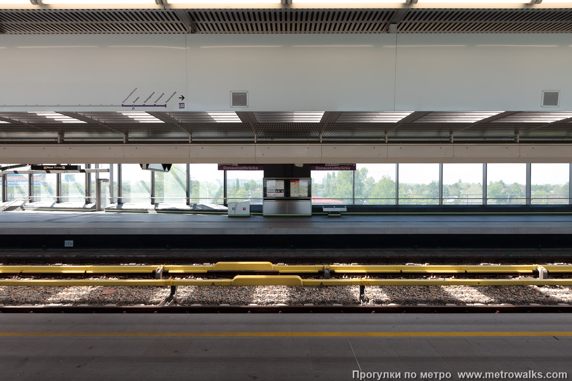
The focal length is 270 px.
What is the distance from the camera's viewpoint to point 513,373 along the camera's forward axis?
3.26 metres

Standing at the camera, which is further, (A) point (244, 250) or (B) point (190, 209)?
(B) point (190, 209)

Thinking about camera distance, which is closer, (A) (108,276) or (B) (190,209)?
(A) (108,276)

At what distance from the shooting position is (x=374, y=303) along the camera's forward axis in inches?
227

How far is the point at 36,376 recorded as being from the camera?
318 cm

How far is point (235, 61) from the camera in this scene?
3.02 metres

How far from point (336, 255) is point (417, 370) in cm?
629

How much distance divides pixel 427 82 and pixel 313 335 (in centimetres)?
371

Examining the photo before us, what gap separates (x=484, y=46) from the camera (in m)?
2.98

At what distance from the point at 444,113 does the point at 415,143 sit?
145 inches

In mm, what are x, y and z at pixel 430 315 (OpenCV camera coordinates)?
(2490, 2152, 4738)

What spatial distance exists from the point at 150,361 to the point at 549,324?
6.01m

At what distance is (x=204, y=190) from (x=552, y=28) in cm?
1585

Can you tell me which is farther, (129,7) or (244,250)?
(244,250)

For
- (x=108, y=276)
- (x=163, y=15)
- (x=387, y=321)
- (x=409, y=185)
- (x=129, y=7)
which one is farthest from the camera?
(x=409, y=185)

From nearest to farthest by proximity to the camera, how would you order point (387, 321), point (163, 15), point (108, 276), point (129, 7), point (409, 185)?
1. point (129, 7)
2. point (163, 15)
3. point (387, 321)
4. point (108, 276)
5. point (409, 185)

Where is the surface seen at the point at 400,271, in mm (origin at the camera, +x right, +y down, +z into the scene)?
(2854, 2032, 6859)

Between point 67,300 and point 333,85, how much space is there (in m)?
6.85

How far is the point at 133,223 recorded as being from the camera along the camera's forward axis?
1188cm

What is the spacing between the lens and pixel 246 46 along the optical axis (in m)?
2.99

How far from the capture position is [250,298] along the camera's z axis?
5902 mm

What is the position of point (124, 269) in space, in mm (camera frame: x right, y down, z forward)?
(-4068, 2001, 6918)

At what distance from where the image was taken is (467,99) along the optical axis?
119 inches
